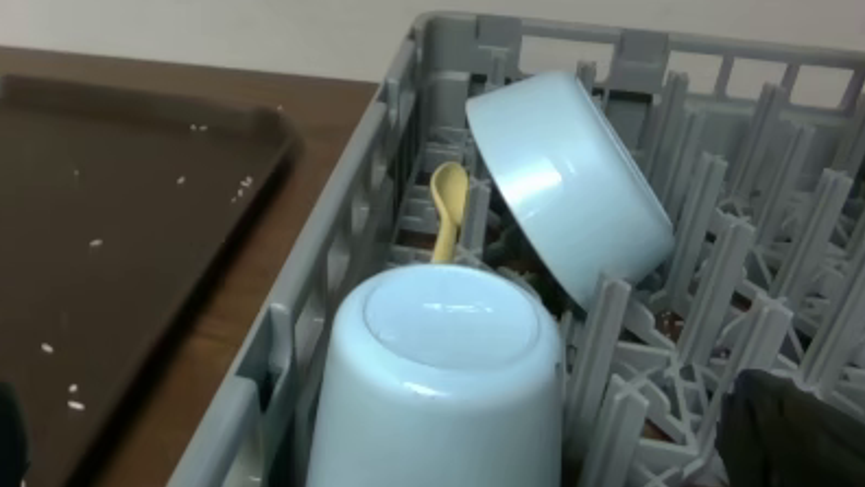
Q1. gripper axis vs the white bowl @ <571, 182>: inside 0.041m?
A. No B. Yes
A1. A. No

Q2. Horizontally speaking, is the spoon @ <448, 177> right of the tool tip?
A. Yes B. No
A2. A. Yes

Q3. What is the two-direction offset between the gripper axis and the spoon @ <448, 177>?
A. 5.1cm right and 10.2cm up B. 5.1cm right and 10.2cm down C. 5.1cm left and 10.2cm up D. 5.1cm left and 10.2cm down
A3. B. 5.1cm right and 10.2cm down

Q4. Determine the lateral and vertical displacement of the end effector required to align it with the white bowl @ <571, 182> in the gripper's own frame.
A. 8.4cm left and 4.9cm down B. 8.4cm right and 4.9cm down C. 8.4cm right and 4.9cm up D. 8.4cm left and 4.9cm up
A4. B. 8.4cm right and 4.9cm down

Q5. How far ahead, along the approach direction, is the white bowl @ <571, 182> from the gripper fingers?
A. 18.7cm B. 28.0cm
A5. A. 18.7cm

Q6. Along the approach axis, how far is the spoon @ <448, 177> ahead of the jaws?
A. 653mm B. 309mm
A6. B. 309mm

